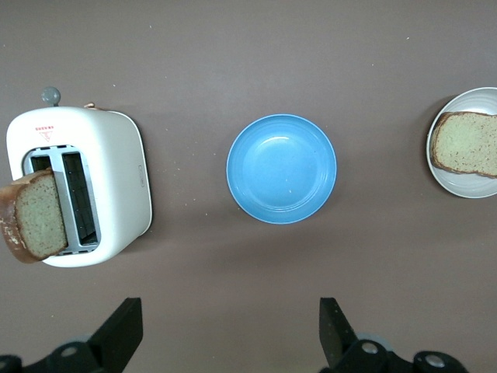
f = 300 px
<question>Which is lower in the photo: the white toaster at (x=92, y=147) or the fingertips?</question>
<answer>The fingertips</answer>
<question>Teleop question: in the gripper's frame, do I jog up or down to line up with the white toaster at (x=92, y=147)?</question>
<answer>up</answer>
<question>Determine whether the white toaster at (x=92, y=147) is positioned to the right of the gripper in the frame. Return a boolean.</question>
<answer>False</answer>
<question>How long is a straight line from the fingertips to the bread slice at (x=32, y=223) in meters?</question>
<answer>0.321</answer>
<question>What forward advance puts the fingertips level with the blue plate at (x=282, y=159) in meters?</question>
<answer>0.400</answer>
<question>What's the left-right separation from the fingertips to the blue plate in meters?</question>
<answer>right: 0.067</answer>
